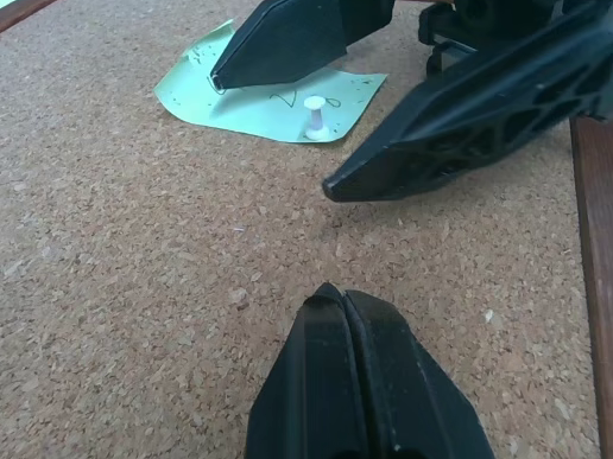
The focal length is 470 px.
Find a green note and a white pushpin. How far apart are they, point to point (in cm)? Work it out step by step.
Green note: pixel (271, 113), depth ≈ 16.3 cm
White pushpin: pixel (318, 132), depth ≈ 15.1 cm
Gap in the image plane ≈ 1.9 cm
Depth gap = 16.3 - 15.1 = 1.2 cm
Straight-line distance = √(gap in the image plane² + depth gap²) = √(1.9² + 1.2²) = 2.2 cm
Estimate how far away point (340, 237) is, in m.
0.123
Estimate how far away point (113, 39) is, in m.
0.212
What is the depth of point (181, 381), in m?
0.097
